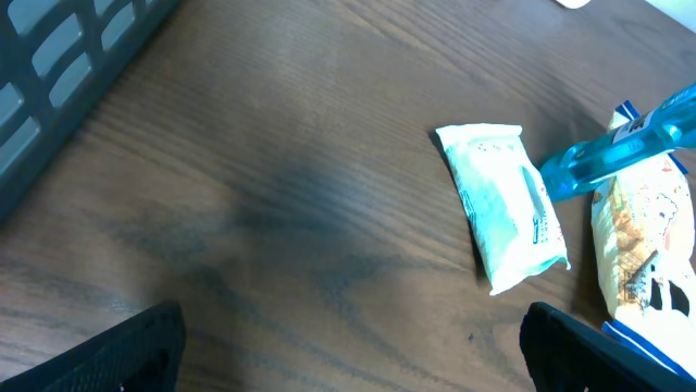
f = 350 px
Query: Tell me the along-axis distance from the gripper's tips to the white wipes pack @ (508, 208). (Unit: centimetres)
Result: around 13.5cm
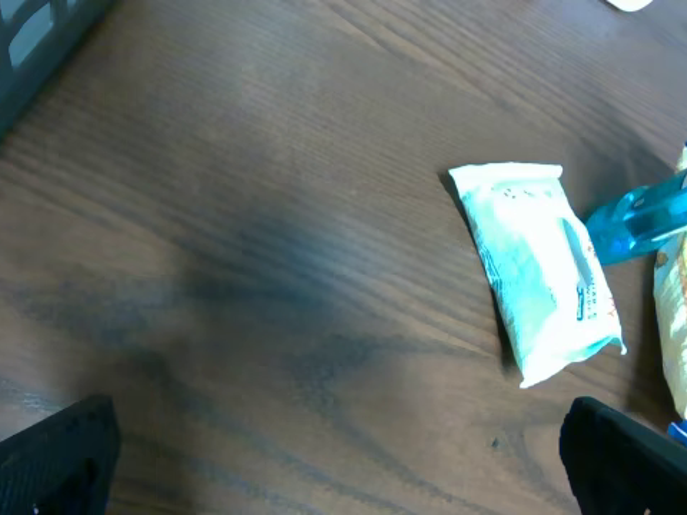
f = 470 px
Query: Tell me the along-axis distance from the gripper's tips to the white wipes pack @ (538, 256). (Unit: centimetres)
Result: around 14.3cm
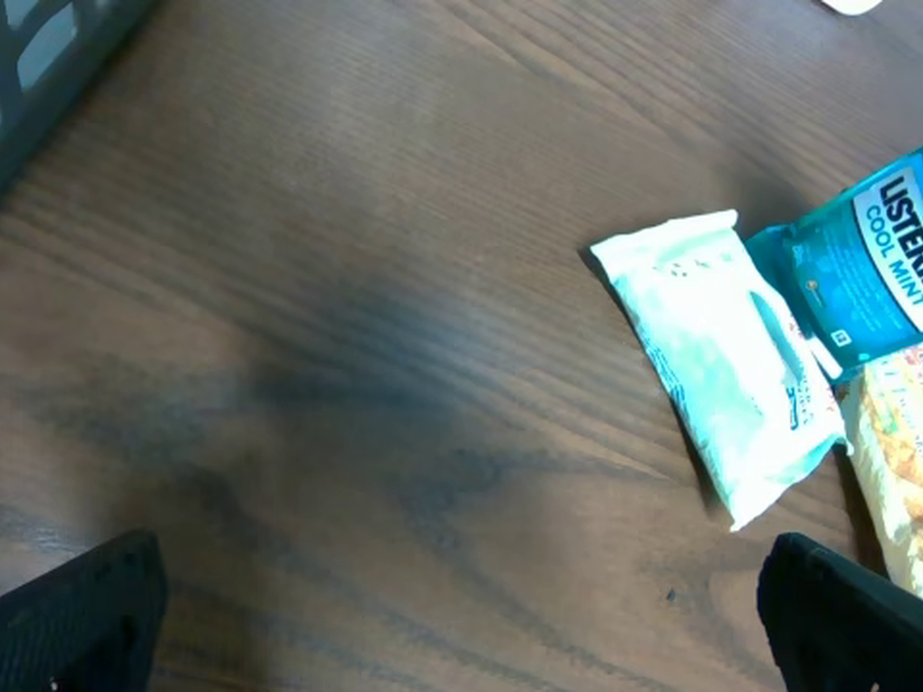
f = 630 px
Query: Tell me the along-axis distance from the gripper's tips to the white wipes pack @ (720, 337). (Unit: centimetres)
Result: around 14.6cm
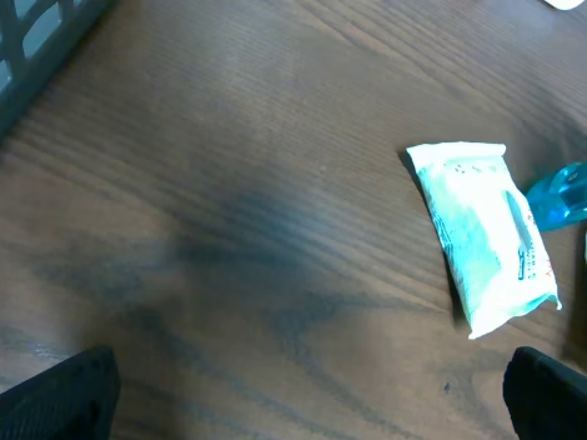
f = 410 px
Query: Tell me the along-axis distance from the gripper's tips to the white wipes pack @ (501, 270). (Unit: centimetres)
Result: around 12.4cm
